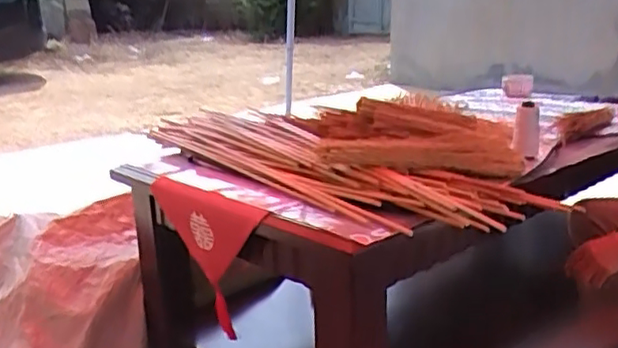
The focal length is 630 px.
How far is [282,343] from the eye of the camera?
1393 mm

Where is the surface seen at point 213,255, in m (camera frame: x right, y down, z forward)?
(-0.170, 0.145, 1.124)

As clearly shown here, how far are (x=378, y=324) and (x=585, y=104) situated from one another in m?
1.325

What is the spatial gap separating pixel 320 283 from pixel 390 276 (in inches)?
4.28

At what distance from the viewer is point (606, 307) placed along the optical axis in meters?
1.479

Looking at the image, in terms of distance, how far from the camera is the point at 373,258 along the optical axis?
0.894 metres

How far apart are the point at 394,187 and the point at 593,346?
0.810m

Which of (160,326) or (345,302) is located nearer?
(345,302)

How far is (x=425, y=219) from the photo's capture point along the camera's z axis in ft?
3.129

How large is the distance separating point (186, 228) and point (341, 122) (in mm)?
344

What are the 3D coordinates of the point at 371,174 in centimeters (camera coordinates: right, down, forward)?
(10.4, 0.1, 105.0)

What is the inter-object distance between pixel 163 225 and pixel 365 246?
1.869 feet

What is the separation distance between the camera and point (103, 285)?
1.361m

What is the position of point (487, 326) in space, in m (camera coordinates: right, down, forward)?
(0.424, 0.362, 1.496)

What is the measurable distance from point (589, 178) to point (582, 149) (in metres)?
0.068

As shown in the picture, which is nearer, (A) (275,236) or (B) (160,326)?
(A) (275,236)

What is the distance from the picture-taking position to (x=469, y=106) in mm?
2060

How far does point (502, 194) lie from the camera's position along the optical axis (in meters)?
1.008

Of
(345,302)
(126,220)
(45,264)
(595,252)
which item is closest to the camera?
(345,302)

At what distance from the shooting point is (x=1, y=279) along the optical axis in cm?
154.3

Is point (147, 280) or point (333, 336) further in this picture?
point (147, 280)

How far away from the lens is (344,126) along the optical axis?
3.855 ft

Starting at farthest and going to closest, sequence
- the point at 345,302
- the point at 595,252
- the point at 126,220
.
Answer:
the point at 126,220 → the point at 595,252 → the point at 345,302
